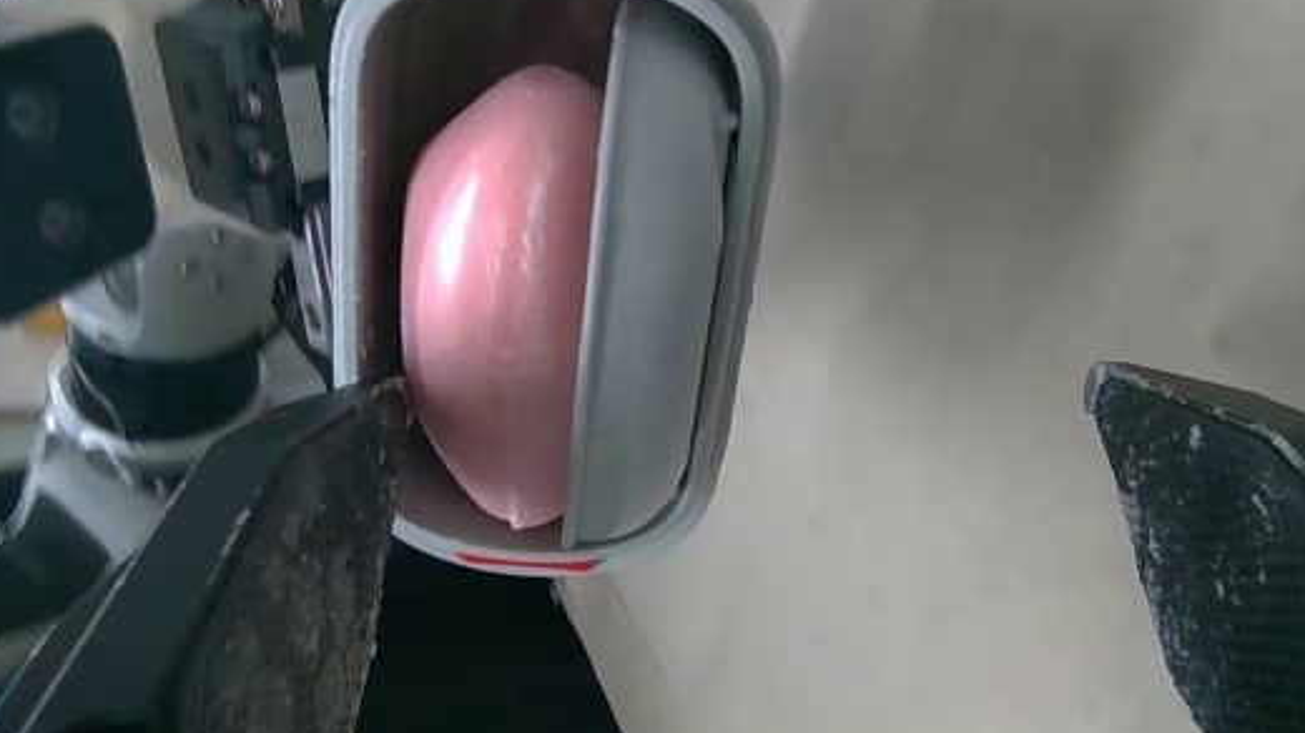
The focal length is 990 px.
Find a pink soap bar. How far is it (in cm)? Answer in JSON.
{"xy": [495, 289], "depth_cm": 8.9}
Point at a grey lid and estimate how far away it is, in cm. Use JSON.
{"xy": [656, 279], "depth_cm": 8.9}
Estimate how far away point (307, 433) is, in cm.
7.6
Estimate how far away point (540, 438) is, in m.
0.094
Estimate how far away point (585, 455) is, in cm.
9.4
